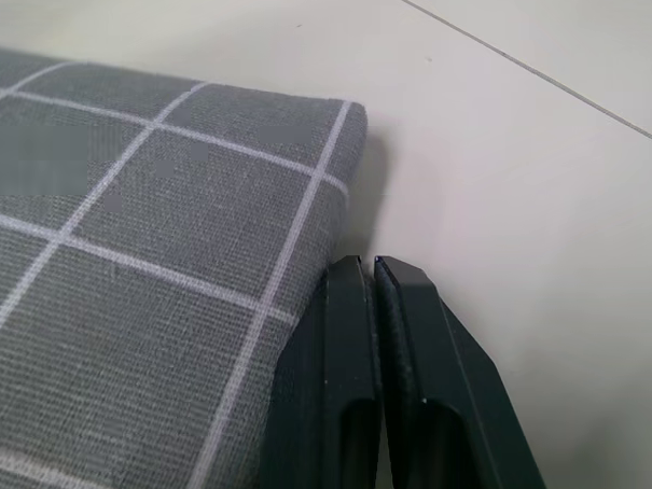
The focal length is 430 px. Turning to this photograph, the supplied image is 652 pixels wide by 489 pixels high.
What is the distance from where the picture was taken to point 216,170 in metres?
0.10

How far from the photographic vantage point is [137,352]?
2.88 inches

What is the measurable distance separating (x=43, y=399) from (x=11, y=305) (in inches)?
0.75

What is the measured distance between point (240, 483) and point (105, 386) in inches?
1.09

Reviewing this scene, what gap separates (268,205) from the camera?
0.296ft

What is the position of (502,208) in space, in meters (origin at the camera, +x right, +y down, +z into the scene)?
(0.047, -0.010, 0.113)

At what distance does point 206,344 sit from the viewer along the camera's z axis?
75mm

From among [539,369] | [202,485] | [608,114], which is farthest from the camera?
[608,114]

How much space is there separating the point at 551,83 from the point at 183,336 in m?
0.14

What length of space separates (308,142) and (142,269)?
47 millimetres

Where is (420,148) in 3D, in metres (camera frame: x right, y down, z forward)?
(0.027, -0.028, 0.123)

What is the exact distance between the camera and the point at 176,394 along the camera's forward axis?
0.231 feet

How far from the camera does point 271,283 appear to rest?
0.08 m

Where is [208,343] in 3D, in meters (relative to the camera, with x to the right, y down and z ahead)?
(-0.021, 0.017, 0.075)

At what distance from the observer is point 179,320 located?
0.251 feet

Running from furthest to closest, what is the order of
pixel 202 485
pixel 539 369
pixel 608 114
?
pixel 608 114 > pixel 539 369 > pixel 202 485

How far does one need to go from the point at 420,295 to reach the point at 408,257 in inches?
0.93

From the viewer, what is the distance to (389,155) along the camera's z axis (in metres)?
0.12

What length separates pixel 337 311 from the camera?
0.251ft

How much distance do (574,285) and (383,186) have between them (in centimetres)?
5.2

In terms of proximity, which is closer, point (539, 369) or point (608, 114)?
point (539, 369)

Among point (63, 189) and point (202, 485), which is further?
point (63, 189)
